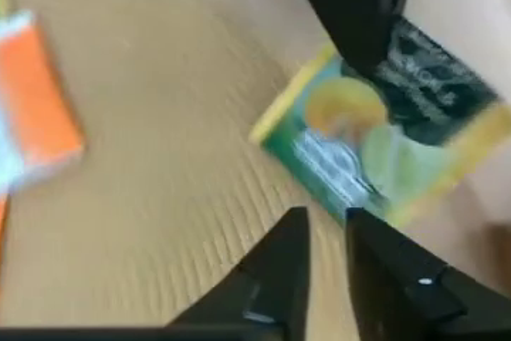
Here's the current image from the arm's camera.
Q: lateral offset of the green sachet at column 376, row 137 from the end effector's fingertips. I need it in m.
right: 0.019 m
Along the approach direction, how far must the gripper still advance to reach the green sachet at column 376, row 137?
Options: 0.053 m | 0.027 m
0.053 m
